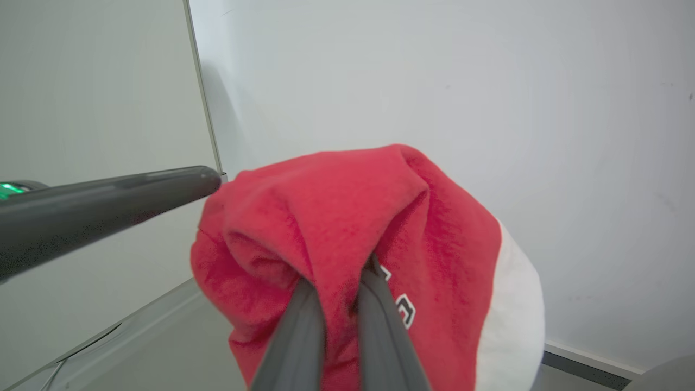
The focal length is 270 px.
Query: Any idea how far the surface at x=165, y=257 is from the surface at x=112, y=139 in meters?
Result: 0.334
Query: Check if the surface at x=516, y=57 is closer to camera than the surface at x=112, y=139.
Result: Yes
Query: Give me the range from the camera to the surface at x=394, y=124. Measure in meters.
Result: 0.630
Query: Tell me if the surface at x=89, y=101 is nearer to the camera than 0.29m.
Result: No
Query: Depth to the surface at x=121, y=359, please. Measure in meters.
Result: 0.639
